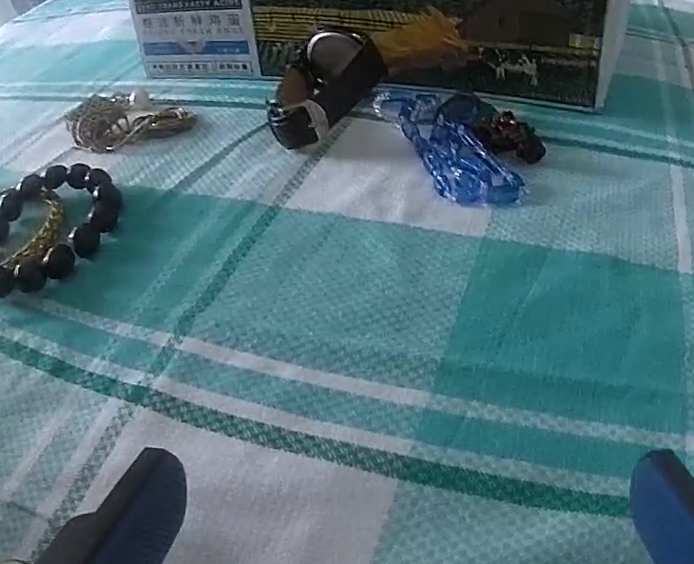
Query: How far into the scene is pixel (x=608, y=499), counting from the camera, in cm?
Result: 12.6
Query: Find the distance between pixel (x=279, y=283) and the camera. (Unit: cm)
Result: 19.4
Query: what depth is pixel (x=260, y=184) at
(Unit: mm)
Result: 238
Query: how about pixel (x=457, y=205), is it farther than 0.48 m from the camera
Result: nope
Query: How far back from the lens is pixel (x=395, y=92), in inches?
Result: 11.4
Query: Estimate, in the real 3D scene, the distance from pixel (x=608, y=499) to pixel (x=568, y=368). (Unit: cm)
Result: 4.2
